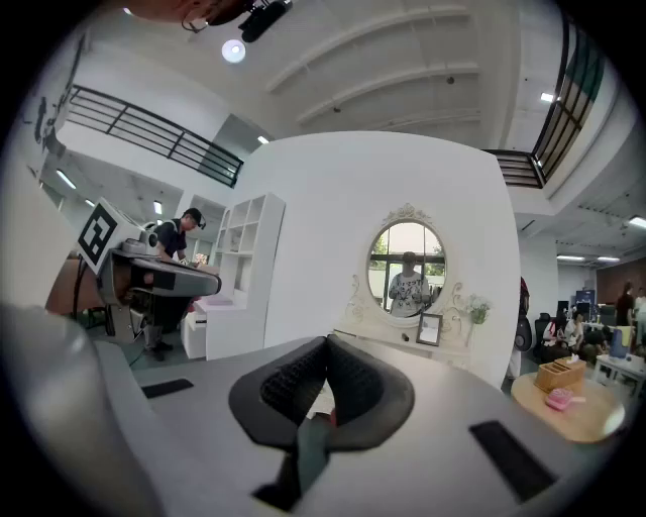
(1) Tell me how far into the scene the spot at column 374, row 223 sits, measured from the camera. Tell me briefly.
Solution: 1.01 m or so.
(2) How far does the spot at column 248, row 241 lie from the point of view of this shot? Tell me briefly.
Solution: 1.52 m, roughly.
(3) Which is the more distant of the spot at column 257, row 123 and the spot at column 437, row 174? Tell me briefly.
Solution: The spot at column 257, row 123 is more distant.
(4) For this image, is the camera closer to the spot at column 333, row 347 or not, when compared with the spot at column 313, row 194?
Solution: yep
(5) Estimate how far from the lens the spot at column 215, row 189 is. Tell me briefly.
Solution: Depth: 2.62 m.
